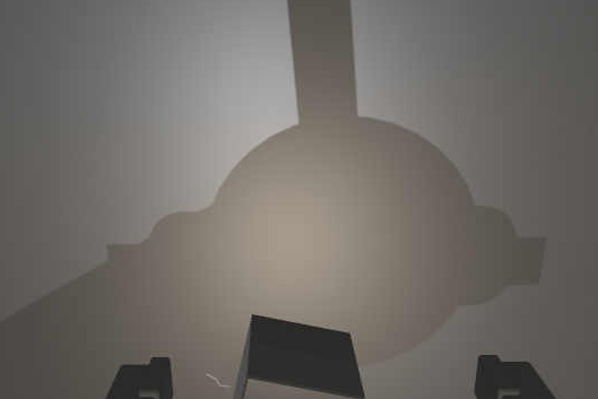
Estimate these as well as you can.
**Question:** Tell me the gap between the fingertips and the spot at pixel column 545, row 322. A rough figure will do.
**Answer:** 12 cm

